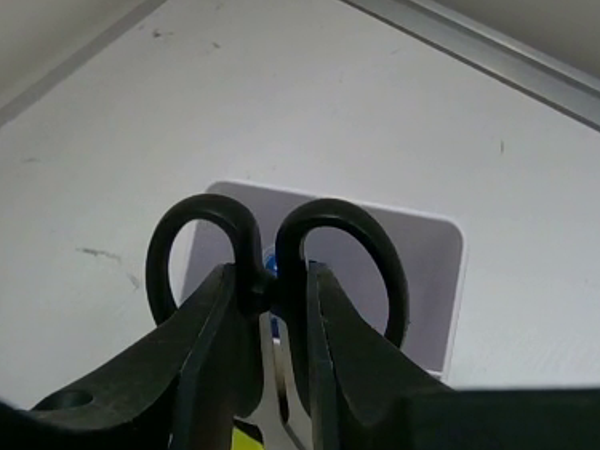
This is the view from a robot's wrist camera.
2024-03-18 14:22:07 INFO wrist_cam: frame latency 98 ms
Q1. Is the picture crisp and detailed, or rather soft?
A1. rather soft

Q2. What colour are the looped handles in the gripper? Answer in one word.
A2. Black

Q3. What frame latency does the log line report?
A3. 98 ms

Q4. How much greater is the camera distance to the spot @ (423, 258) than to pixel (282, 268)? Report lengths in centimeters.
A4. 9

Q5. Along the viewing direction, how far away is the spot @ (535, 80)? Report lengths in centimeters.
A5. 44

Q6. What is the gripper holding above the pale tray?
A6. a pair of scissors

